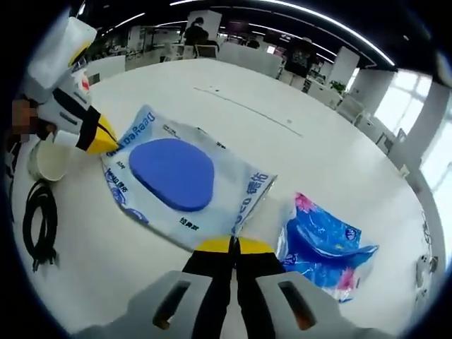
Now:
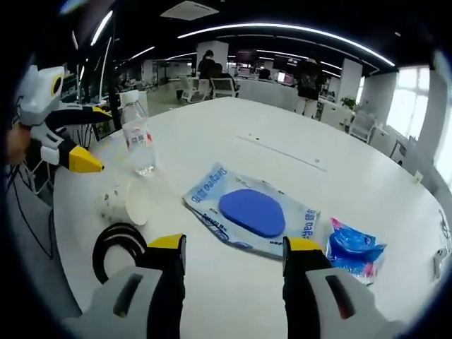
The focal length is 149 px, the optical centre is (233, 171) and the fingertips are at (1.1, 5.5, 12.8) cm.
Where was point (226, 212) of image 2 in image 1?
[134, 166]
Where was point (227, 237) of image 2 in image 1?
[123, 200]
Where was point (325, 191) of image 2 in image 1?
[292, 156]
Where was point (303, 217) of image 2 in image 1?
[245, 186]
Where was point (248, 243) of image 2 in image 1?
[144, 214]
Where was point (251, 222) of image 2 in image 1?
[159, 182]
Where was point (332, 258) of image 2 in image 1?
[290, 259]
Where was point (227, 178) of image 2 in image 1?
[154, 126]
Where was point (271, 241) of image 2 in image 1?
[183, 218]
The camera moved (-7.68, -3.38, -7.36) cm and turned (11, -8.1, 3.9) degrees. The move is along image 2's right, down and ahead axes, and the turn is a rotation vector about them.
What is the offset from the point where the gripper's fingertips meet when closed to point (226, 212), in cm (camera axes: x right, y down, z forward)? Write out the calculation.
In image 1: (134, 166)
Lens distortion: too large to triangulate
Estimated depth ≈ 22.3 cm
Right of the camera = (x - centre x) · depth / focal length = (226 - 233) · 22.3 / 149 = -1.0 cm
Down from the camera = (y - centre y) · depth / focal length = (212 - 171) · 22.3 / 149 = 6.1 cm
From the fingertips = (right, down, depth) - fingertips = (-1.0, 6.1, 22.3) - (1.1, 5.5, 12.8) = (-2.1, 0.6, 9.5) cm
If I closed now, would that point be between the fingertips? no
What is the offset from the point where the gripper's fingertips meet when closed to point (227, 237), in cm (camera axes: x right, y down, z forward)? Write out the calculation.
In image 1: (123, 200)
Lens distortion: too large to triangulate
Estimated depth ≈ 19.2 cm
Right of the camera ≈ -0.8 cm
Down from the camera ≈ 9.1 cm
From the fingertips = (right, down, depth) - fingertips = (-0.8, 9.1, 19.2) - (1.1, 5.5, 12.8) = (-1.9, 3.6, 6.4) cm
If I closed now, would that point be between the fingertips? no
